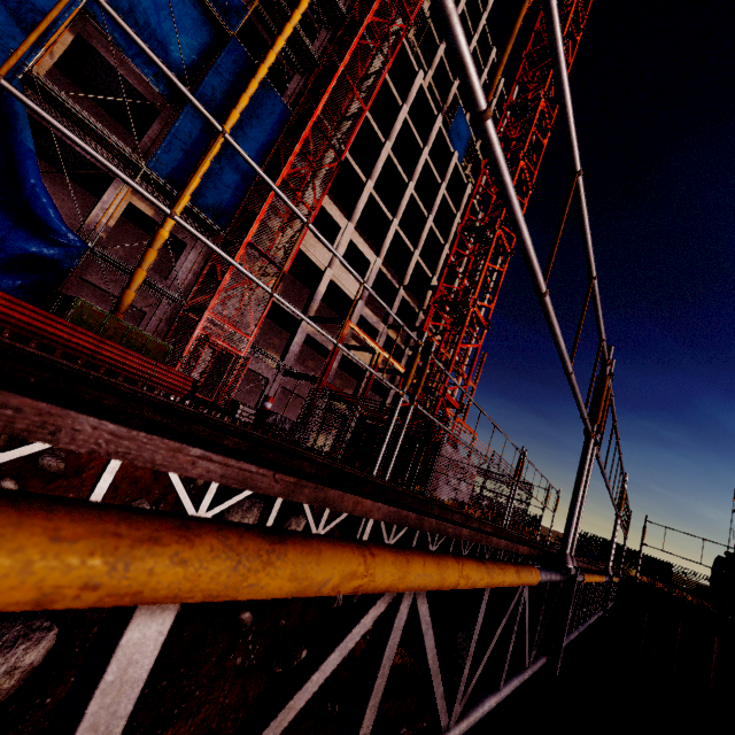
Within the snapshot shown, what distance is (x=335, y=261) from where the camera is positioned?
26.1 m

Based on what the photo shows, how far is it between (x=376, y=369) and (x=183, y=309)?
12.2 meters

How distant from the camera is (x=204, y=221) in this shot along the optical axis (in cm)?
1773

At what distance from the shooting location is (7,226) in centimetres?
1212

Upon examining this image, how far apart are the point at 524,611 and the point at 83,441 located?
176cm

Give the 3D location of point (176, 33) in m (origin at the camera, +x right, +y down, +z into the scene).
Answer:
(-7.98, -13.92, 15.34)

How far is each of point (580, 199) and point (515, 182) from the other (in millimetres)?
23399

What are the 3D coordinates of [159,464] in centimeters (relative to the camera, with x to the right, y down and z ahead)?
(-24, 11, 42)

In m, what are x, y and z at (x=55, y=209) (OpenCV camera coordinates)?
(-10.88, -5.51, 12.83)

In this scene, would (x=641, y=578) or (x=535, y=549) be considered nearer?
(x=535, y=549)

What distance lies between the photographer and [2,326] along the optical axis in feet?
27.5

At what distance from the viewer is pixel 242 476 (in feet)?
1.65

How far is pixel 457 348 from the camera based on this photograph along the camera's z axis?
60.0 feet

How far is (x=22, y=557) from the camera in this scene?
250 mm

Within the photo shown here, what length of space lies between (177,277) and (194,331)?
8.58 feet

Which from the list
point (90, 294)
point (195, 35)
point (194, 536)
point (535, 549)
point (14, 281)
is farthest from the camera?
point (90, 294)

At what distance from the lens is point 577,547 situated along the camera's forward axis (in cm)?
4038

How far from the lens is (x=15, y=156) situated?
39.1 feet

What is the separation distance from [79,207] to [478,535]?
23993 mm

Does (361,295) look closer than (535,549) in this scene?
No

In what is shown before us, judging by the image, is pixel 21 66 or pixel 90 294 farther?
pixel 90 294

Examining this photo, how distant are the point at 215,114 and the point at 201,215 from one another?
458cm

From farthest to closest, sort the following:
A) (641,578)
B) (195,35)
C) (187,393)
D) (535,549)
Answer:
(641,578), (195,35), (187,393), (535,549)
